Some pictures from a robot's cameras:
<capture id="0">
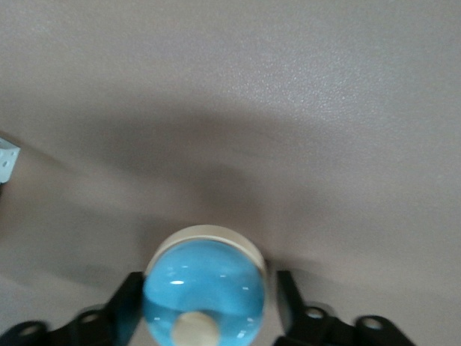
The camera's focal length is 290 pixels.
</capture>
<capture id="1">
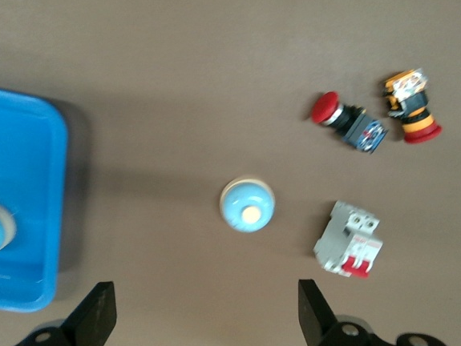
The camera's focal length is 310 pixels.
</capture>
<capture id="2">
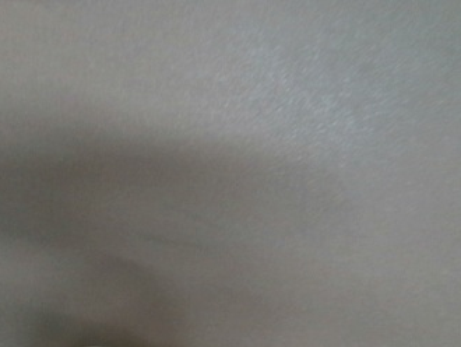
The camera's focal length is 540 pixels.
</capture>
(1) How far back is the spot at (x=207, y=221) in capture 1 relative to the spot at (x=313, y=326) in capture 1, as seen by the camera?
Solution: Looks like 265 mm.
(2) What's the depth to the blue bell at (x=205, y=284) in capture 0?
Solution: Approximately 116 mm.
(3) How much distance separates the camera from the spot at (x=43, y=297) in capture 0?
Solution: 162 mm or so.
